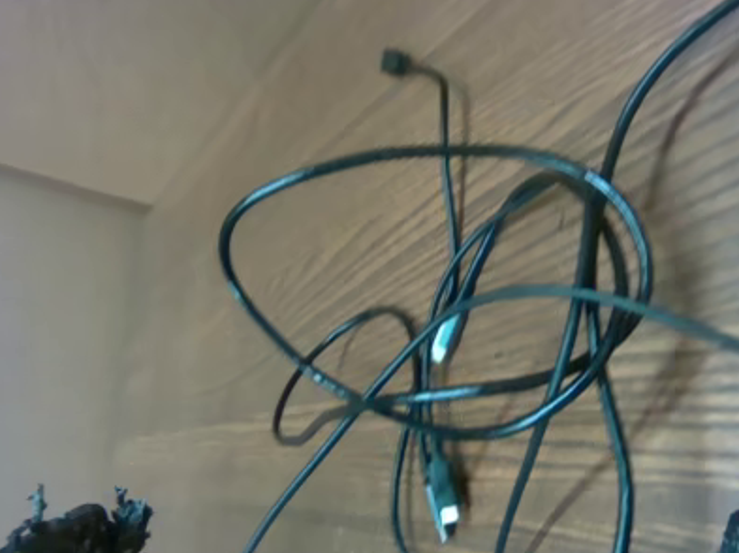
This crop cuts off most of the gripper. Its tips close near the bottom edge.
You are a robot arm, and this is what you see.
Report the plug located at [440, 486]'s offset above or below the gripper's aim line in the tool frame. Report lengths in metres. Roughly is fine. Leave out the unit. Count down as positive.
0.13
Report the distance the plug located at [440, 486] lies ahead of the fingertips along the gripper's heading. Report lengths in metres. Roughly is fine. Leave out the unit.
0.17
